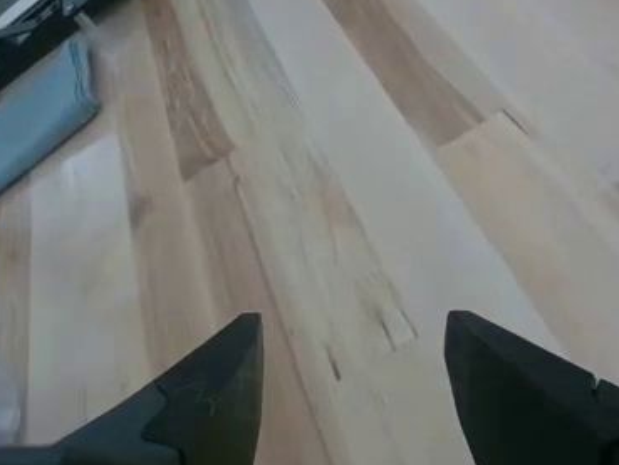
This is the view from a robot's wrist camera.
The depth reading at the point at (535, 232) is 21.9 cm.
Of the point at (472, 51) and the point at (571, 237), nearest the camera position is the point at (571, 237).
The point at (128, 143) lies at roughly 38.9 cm from the camera.
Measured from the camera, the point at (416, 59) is 29.5 cm away.
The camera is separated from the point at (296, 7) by 37.4 cm.
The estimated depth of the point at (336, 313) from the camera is 24.3 cm.
